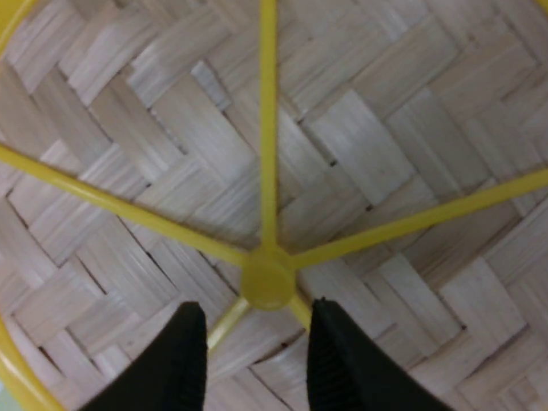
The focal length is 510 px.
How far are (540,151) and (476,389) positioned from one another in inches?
2.83

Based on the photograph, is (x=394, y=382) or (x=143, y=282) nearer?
(x=394, y=382)

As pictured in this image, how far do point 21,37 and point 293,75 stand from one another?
80 mm

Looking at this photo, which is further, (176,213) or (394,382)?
(176,213)

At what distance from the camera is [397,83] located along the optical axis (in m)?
0.141

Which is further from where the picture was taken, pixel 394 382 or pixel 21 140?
pixel 21 140

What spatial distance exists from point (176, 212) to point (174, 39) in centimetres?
4.9

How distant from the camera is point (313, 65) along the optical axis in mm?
142

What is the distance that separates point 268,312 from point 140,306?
40mm

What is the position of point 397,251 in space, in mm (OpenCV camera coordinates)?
(35, 13, 148)

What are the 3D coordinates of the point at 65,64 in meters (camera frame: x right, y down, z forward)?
(-0.060, -0.041, 0.147)

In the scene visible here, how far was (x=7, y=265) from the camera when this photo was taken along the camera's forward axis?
162 millimetres

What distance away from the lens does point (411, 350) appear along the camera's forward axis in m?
0.155

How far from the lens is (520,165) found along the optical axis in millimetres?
146

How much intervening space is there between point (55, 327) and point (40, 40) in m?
0.090

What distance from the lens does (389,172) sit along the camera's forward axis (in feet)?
0.475

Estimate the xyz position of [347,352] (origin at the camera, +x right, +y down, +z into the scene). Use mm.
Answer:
(13, 26, 91)

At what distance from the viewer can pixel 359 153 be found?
0.145 m

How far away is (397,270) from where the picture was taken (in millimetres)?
149

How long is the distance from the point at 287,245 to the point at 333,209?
17 mm

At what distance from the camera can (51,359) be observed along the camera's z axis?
0.168 m
